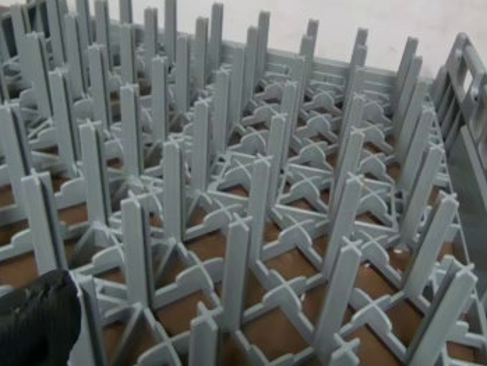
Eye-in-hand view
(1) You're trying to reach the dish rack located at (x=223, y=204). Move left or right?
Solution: Left.
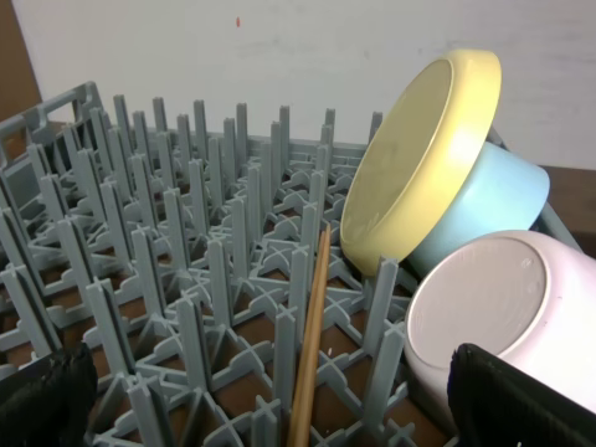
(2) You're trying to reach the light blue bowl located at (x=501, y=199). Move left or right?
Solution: Right.
